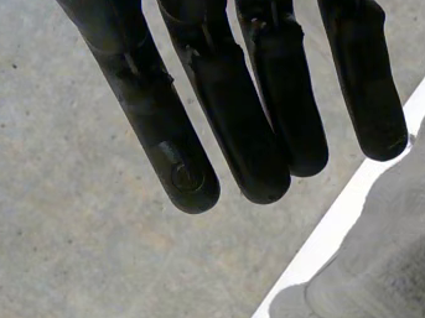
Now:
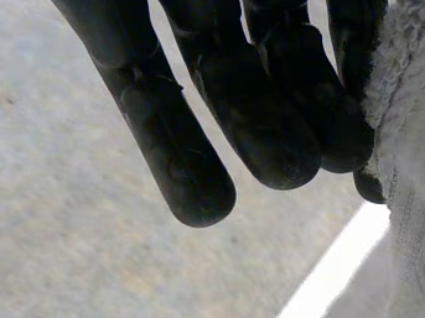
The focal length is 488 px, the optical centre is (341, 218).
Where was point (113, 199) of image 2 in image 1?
[121, 157]
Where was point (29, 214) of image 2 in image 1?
[44, 176]
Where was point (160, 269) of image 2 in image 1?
[172, 222]
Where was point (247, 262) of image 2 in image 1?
[256, 212]
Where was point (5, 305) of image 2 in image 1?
[33, 261]
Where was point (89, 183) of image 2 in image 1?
[97, 143]
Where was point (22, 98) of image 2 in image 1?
[25, 62]
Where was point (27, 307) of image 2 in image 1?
[53, 262]
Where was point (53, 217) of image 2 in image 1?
[67, 177]
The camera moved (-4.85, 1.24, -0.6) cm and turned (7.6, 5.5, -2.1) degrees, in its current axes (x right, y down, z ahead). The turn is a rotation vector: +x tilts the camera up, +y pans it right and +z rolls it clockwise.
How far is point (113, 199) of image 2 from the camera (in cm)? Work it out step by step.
Same point in image 1: (121, 157)
Lens distortion: small
Without the rotation = (121, 157) rotated by (-7.6, -5.5, 2.1) degrees = (66, 211)
Disparity in x = 66 − 113 = -47 px
Pixels from centre = 66 − 341 = -275 px
Depth = (focal length × move right − pixels from centre × move ahead) / disparity = (488 × (-4.85) − (-275) × (-0.6)) / (-47) = (-2366.8 − 165) / (-47) = -2531.8 / (-47) = 53.9 cm
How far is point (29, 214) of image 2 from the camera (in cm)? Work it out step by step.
Same point in image 1: (44, 176)
Lens distortion: too large to triangulate
Depth by eye ≈ 50.7 cm
